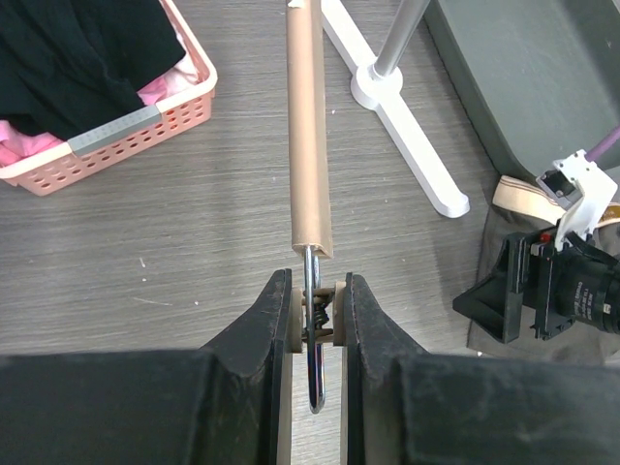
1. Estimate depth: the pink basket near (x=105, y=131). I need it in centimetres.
36.3
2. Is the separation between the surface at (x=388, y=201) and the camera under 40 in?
yes
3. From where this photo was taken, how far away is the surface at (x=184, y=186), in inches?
17.7
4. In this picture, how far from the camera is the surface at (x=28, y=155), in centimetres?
37.4
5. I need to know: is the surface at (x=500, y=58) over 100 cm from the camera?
no
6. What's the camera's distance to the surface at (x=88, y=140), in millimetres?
359
